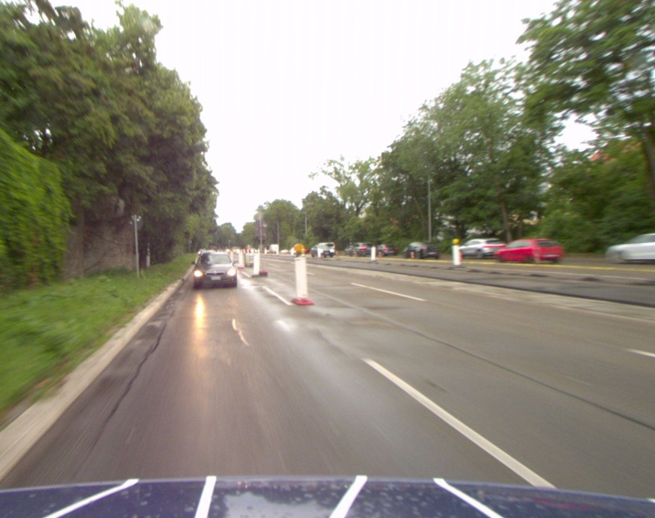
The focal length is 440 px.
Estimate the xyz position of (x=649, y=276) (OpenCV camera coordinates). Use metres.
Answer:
(10.53, 0.59, 18.79)

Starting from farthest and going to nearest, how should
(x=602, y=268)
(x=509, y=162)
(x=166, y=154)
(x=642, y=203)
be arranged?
(x=509, y=162) > (x=642, y=203) > (x=166, y=154) > (x=602, y=268)

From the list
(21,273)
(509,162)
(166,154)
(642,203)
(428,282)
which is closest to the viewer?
(21,273)

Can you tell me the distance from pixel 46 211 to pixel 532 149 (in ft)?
140

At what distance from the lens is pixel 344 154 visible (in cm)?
7832

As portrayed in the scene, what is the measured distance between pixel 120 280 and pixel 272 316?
7.89 meters

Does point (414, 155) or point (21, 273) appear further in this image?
point (414, 155)

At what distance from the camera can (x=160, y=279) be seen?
19.4 m

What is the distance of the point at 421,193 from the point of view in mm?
56331

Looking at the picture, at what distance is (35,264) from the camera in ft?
34.0

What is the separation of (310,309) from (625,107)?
27.9m

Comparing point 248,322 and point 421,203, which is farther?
point 421,203

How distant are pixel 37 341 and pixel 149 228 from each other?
17.7 metres

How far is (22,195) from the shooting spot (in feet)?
30.4

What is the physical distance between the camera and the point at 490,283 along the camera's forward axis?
17630 millimetres

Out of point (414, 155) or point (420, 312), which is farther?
point (414, 155)

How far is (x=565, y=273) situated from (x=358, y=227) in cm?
5299

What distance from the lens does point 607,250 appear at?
3343cm

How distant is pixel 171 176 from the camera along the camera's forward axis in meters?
24.1

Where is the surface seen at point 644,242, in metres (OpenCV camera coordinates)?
(14.41, -0.79, 26.02)

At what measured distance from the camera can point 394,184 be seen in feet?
186

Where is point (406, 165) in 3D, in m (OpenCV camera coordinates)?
(7.21, -9.59, 48.97)

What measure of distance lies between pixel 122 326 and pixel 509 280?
14303 mm
